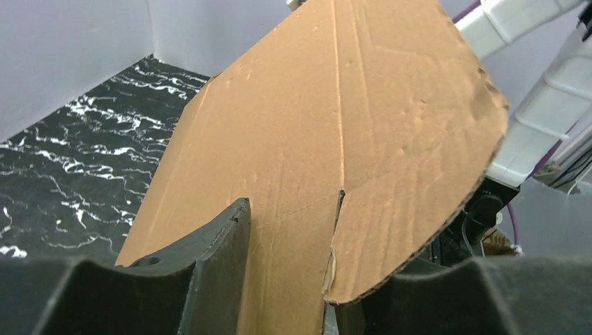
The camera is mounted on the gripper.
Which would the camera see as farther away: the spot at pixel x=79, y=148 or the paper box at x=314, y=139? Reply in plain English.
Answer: As for the spot at pixel x=79, y=148 and the paper box at x=314, y=139, the farther away is the spot at pixel x=79, y=148.
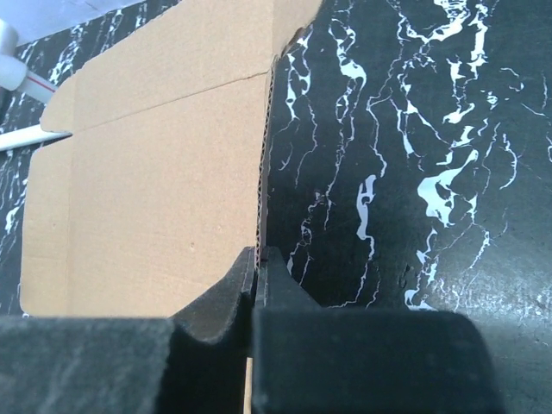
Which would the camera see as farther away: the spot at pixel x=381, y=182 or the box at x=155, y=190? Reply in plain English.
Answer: As for the spot at pixel x=381, y=182 and the box at x=155, y=190, the farther away is the spot at pixel x=381, y=182.
